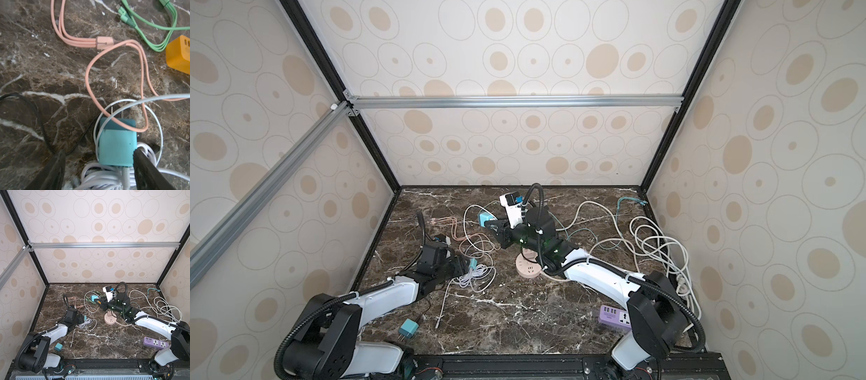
**how far is the teal wall charger at [118, 148] in front of gripper along the direction its pointing
In millimetres, please. Just the number.**
14

**Please check if the fingers are aligned to the teal wall charger at [118, 148] within 50 mm.**
yep

